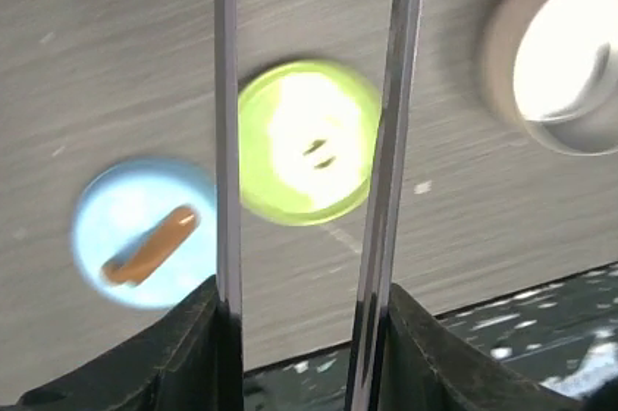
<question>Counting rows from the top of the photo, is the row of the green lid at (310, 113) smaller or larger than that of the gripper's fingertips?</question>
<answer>smaller</answer>
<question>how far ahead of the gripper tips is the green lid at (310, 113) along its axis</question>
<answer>8.8in</answer>
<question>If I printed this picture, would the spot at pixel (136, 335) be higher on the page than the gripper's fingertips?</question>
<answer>no</answer>
